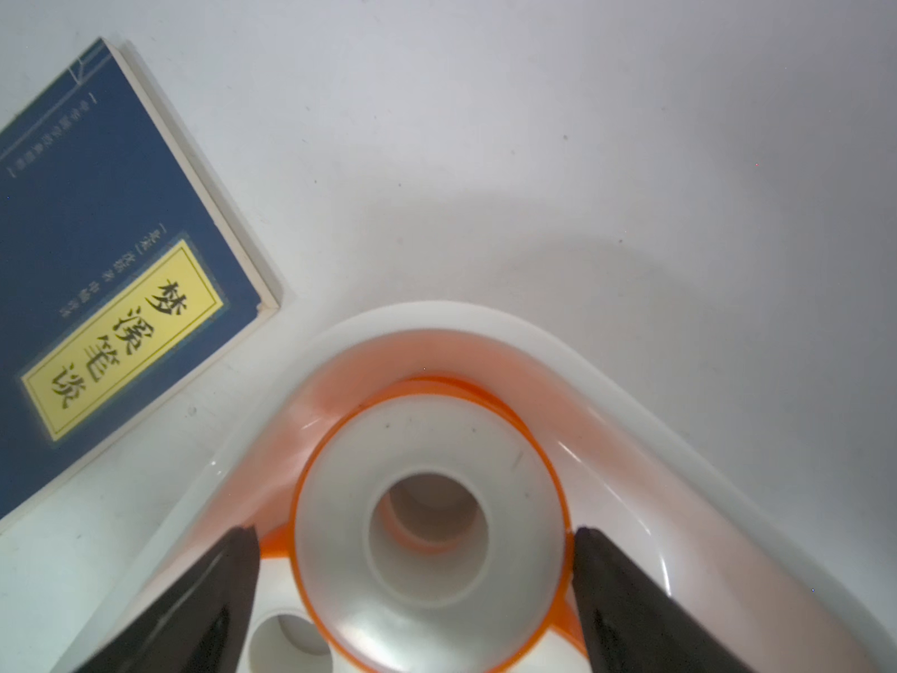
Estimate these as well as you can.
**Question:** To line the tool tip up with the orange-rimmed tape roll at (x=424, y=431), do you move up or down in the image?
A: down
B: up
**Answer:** B

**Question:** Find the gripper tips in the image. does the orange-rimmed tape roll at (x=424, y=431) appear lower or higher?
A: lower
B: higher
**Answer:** B

